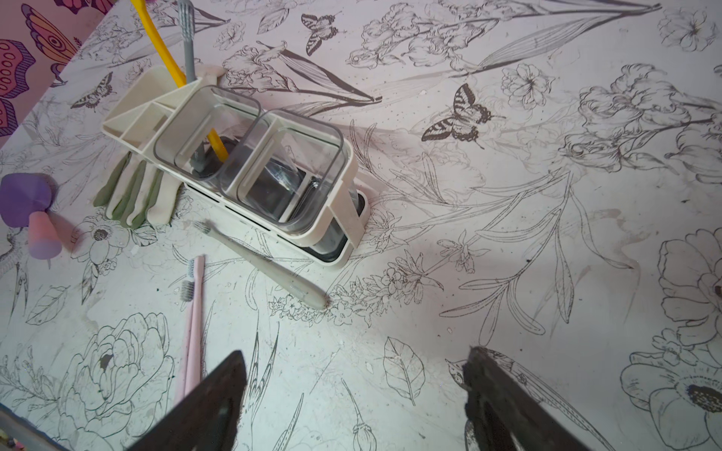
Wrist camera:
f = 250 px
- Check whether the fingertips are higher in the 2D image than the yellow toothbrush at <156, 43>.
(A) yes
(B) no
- (B)
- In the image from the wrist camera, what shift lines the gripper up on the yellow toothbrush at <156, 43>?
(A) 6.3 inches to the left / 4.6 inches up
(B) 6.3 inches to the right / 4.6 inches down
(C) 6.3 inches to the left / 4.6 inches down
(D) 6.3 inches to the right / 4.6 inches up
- (A)
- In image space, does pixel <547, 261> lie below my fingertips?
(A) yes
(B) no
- (B)
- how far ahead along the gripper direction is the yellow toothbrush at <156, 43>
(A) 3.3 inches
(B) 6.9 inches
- (B)
